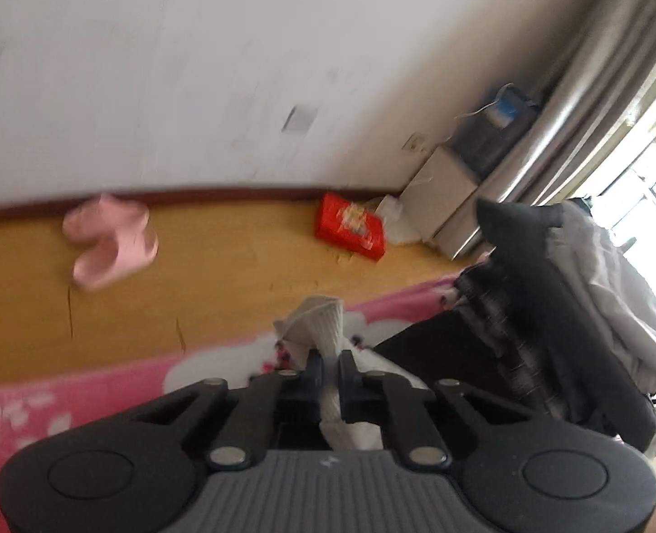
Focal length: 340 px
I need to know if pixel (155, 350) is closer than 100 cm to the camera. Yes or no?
yes

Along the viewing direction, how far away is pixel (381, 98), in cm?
Depth: 94.6 cm.

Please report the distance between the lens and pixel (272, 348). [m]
Maybe 0.283 m.

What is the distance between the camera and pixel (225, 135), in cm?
That's 82.2 cm.

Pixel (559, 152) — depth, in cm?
Its depth is about 105.4 cm.

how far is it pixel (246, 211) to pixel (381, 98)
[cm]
It comes to 55.1 cm.

